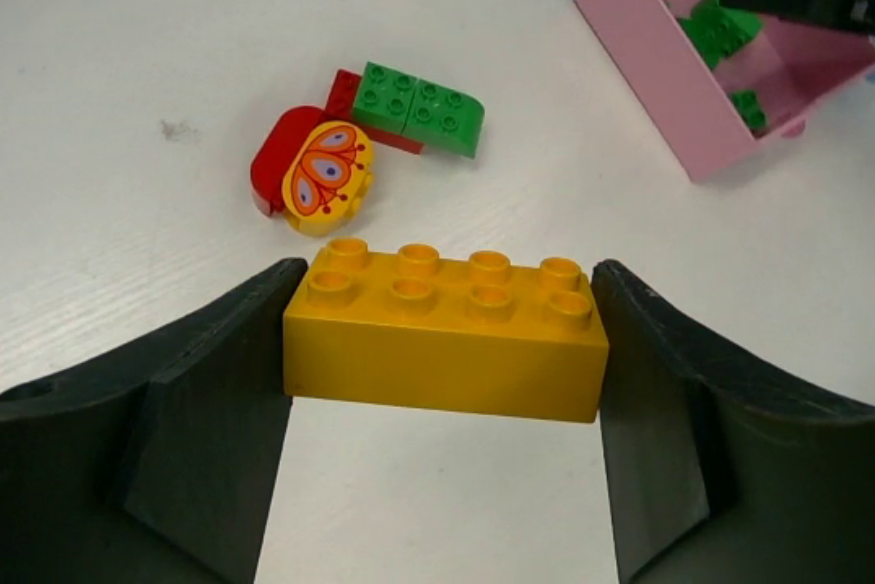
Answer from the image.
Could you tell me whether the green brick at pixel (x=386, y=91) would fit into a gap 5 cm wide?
Yes
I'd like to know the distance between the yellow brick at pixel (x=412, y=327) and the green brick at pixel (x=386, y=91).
Approx. 26.6 cm
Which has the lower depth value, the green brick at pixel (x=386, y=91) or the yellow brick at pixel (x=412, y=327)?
The yellow brick
